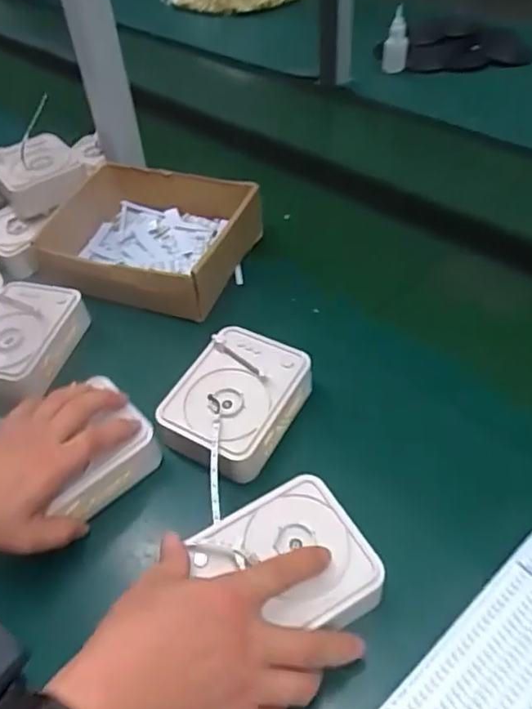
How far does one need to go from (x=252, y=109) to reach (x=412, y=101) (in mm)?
322

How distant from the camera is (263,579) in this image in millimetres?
382

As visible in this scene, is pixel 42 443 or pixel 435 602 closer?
pixel 42 443

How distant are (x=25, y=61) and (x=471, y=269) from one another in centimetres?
97.2

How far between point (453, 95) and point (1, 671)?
1044mm

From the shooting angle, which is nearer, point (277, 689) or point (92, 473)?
point (277, 689)

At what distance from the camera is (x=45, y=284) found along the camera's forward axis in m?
0.64

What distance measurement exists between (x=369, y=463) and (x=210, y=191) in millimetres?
361

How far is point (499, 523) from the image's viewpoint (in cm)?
56.3

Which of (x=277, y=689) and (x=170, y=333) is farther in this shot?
(x=170, y=333)

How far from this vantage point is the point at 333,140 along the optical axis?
1.08m

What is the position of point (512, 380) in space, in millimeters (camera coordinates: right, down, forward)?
(213, 21, 534)

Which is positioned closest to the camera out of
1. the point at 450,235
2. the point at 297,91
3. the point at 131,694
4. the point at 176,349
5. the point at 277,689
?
the point at 131,694

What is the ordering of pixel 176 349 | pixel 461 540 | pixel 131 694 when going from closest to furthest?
pixel 131 694 → pixel 461 540 → pixel 176 349

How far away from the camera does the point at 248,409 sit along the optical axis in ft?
1.69

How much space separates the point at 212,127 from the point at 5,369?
0.55 metres

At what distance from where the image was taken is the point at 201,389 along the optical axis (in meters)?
0.53

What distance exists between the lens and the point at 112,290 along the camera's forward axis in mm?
636

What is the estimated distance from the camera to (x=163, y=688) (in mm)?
325

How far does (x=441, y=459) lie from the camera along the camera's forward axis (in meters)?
0.56

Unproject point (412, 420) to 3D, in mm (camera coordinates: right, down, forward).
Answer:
(132, 58, 554)

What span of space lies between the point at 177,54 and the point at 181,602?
3.797 feet

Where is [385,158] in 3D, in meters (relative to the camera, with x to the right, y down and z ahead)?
(0.203, -0.337, 1.013)
